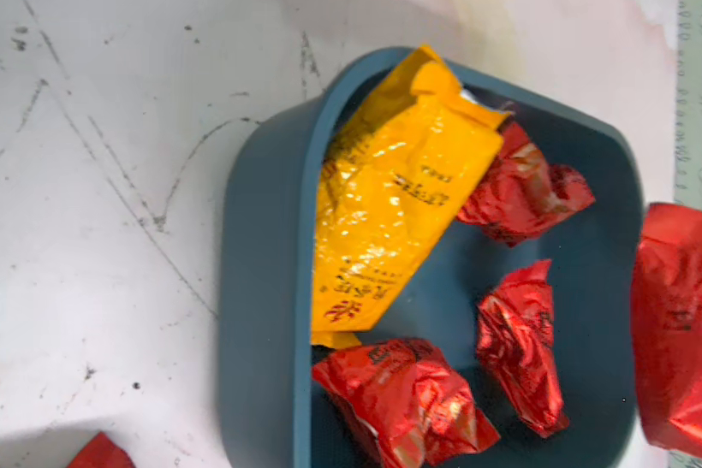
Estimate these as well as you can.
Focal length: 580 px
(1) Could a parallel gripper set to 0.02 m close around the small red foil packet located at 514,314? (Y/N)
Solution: N
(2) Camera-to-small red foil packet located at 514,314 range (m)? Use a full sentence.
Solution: The depth of the small red foil packet located at 514,314 is 0.299 m.
